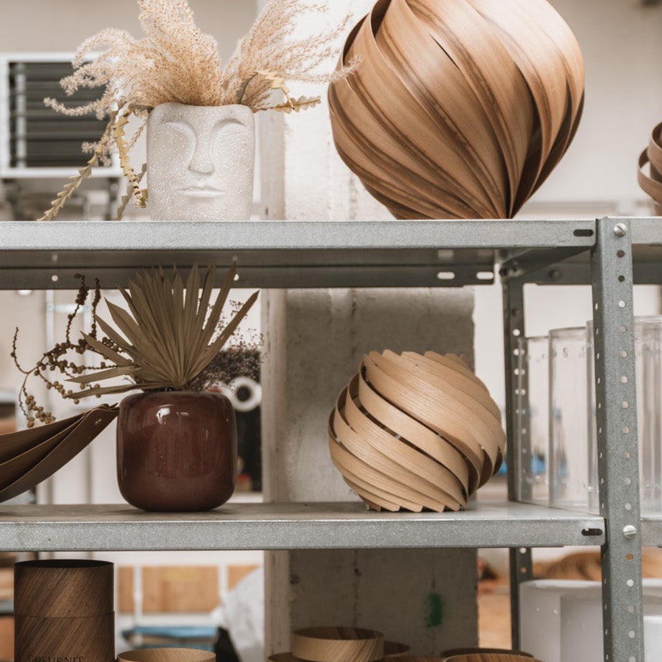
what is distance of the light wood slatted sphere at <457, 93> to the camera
1.53 m.
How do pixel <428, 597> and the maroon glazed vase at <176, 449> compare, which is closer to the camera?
The maroon glazed vase at <176, 449>.
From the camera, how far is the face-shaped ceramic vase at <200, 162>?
1.54 m.
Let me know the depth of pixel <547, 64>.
1.53 m.
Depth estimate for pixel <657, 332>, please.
1.70 m.
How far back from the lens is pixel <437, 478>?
1.54 m.
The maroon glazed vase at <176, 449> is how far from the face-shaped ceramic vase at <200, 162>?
0.31 m.
